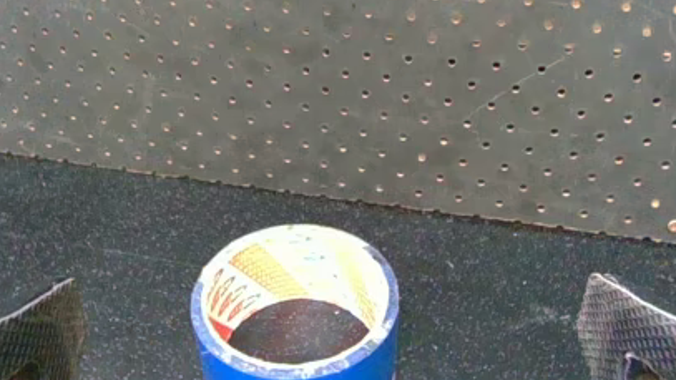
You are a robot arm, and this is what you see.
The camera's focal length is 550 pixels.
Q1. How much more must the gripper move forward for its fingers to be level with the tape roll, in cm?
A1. 13.8 centimeters or so.

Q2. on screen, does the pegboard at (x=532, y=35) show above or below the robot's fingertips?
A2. The pegboard at (x=532, y=35) appears above the robot's fingertips in the photo.

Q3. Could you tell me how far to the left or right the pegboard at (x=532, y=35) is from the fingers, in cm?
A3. Close to 11.0 centimeters right.

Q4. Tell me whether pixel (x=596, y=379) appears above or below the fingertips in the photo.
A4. In the photo, pixel (x=596, y=379) is below the fingertips.

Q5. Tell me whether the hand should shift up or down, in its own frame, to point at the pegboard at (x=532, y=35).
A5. Go down.

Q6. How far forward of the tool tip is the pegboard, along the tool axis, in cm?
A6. Approximately 22.6 centimeters.

